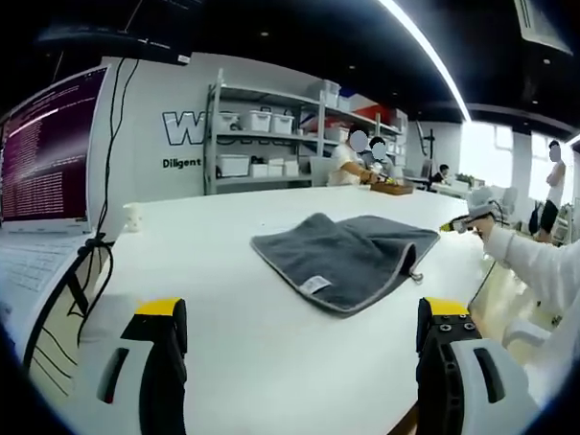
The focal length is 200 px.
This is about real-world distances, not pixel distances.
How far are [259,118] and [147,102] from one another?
155.8cm

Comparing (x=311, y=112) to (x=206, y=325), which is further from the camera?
(x=311, y=112)

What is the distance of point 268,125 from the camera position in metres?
2.280

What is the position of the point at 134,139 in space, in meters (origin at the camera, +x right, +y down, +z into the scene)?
(-1.971, -0.958, 1.856)

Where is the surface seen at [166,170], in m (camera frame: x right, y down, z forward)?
(-1.633, -0.609, 2.261)

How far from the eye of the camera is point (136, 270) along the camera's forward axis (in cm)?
33.2

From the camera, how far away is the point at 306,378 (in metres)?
0.170

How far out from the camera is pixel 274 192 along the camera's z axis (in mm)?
1259

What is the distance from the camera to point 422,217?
0.809 m

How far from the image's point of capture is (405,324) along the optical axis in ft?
0.777

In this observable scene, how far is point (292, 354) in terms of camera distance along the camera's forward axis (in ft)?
0.672

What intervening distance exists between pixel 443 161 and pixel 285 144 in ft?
16.740

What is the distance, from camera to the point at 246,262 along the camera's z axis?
1.395 feet

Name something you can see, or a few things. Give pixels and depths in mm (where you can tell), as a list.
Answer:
- monitor [51,150]
- white cup [132,217]: 506 mm
- white label [314,286]: 331 mm
- grey folded towel [343,256]: 447 mm
- white table [228,347]: 208 mm
- white sleeve [545,265]

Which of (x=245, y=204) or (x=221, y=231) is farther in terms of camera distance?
(x=245, y=204)

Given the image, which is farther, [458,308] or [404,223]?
[404,223]

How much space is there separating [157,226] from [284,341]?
59.2 centimetres

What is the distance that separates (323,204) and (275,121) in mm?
1779
